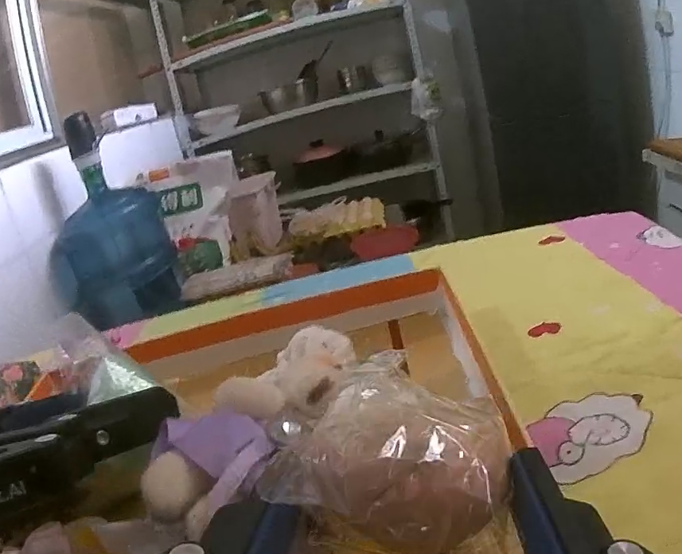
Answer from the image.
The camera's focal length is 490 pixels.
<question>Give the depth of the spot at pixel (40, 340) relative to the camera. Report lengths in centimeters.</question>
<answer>89.6 cm.</answer>
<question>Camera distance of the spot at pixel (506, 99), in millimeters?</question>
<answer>1653 mm.</answer>
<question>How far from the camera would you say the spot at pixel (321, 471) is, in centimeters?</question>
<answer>10.1 cm.</answer>
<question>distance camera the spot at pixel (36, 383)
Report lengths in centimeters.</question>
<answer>30.3 cm.</answer>
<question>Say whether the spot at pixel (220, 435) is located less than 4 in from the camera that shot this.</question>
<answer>No.</answer>
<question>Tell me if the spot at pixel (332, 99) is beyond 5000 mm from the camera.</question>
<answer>No.</answer>
